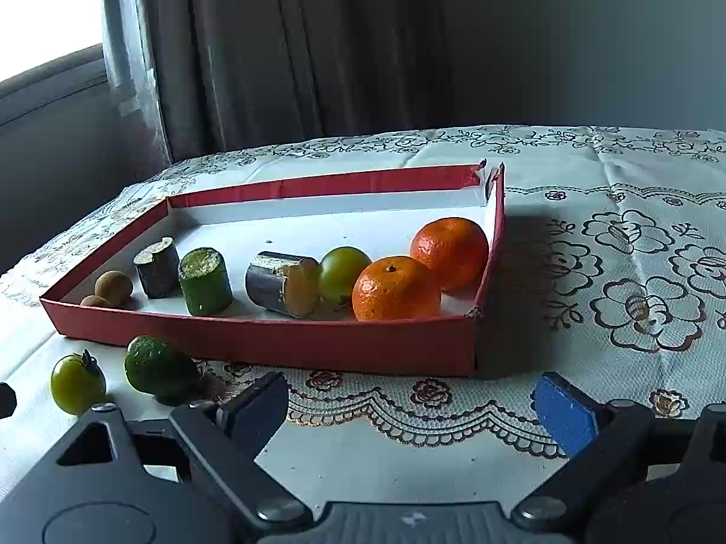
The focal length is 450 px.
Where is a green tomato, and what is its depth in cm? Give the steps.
Location: (344, 272)
Endpoints: (324, 302), (353, 247)
Apparent size = sqrt((353 - 324)^2 + (302 - 247)^2) = 62 px
Actual size ≈ 3.4 cm
Distance = focal length * actual size / apparent size = 450 * 3.4 / 62 = 24.7 cm
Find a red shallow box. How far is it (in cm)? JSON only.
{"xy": [274, 336], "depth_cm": 20.0}
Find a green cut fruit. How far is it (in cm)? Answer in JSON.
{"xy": [160, 369], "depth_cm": 19.3}
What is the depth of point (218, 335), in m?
0.208
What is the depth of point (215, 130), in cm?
77.5
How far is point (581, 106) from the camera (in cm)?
106.3
